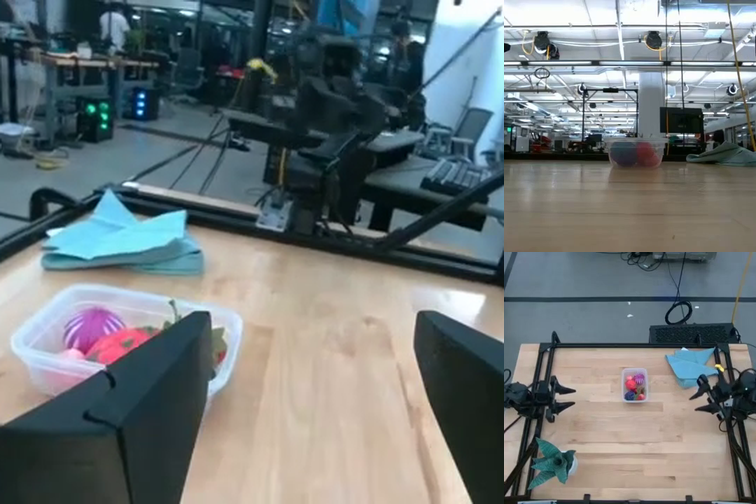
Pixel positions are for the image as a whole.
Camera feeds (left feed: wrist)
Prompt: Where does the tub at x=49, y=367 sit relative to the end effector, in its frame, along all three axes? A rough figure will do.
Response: left: 183 millimetres, then down: 141 millimetres, then forward: 195 millimetres

